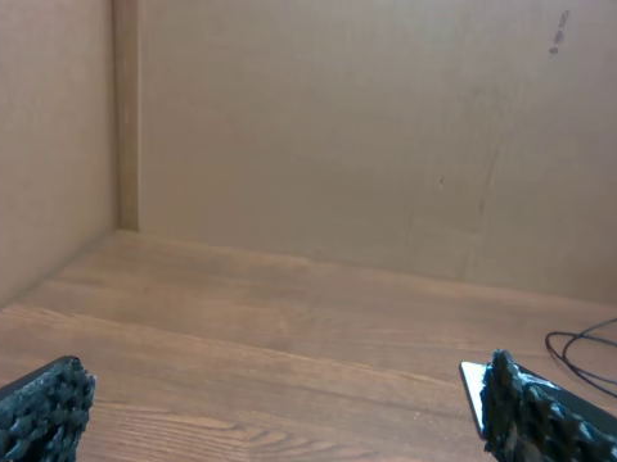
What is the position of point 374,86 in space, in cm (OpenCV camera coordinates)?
(14.0, -30.6, 89.0)

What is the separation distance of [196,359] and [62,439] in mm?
591

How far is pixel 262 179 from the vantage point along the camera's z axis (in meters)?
0.983

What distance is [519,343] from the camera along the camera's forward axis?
2.597 feet

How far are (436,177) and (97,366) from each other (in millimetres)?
758

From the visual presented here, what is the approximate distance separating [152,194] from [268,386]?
2.041 feet

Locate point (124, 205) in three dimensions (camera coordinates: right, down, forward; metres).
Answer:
(-0.471, -0.064, 1.048)

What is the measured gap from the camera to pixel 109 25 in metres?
0.890

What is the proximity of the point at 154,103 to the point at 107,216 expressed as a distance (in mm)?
303

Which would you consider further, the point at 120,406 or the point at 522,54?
the point at 522,54

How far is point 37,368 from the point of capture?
58.0cm

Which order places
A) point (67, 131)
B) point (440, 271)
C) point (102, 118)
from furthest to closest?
point (440, 271) > point (102, 118) > point (67, 131)

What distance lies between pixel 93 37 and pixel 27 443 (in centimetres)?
96.9

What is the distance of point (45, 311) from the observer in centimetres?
70.6

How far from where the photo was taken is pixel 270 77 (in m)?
0.904

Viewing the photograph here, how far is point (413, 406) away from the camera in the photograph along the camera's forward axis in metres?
0.608

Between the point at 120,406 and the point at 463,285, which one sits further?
the point at 463,285

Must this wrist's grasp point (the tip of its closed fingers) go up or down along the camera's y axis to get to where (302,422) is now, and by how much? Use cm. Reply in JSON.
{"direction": "down", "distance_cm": 22.2}

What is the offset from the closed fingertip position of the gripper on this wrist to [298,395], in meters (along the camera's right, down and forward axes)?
(-0.009, 0.203, 0.503)

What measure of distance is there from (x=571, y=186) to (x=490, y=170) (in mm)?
175

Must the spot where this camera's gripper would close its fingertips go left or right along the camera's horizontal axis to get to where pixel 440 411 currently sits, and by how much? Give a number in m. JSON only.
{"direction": "right", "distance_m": 0.194}

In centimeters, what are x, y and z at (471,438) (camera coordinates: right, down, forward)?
(21.9, 27.9, 56.6)

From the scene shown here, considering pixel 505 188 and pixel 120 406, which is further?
pixel 505 188

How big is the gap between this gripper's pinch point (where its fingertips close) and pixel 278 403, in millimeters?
529

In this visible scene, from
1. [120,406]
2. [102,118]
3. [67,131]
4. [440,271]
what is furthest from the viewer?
[440,271]

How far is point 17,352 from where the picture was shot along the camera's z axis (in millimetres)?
605

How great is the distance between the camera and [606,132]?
2.871ft
